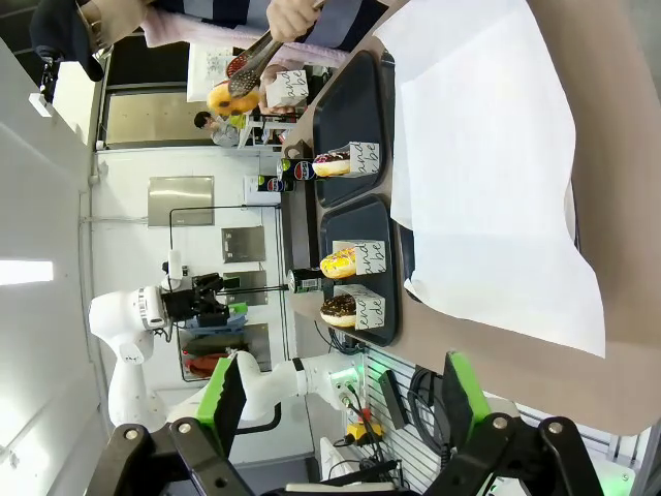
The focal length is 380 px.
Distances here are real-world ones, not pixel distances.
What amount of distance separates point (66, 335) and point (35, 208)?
1.063 meters

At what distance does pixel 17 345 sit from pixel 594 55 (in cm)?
290.3

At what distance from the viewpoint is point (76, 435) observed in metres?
2.378

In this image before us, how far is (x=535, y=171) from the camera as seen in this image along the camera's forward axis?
0.296 m

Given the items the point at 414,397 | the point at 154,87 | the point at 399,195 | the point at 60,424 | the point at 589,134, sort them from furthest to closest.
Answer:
the point at 154,87 → the point at 60,424 → the point at 414,397 → the point at 399,195 → the point at 589,134

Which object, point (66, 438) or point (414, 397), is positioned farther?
point (66, 438)

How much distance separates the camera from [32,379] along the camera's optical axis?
1.971 m

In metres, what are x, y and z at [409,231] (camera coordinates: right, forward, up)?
(0.120, 0.525, 0.039)

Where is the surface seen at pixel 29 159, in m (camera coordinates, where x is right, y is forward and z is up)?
(-2.182, 2.101, 0.739)

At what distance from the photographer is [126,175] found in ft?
10.651

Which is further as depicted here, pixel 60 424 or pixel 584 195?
pixel 60 424

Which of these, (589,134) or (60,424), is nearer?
(589,134)

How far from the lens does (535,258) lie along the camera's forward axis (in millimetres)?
310

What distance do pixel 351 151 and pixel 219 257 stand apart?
302.2 centimetres

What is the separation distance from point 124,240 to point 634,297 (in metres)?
3.704

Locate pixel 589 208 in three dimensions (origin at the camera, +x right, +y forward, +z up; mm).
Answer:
(240, 282, 47)

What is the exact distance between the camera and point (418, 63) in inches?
17.02

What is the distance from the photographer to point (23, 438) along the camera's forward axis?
5.487 ft

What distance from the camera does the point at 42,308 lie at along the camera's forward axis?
2253 millimetres

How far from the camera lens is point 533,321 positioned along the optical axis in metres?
0.321

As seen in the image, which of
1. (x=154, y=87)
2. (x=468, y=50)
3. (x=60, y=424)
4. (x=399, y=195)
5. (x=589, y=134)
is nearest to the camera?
(x=589, y=134)

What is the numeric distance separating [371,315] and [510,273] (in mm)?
285

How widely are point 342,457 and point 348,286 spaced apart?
0.749 meters
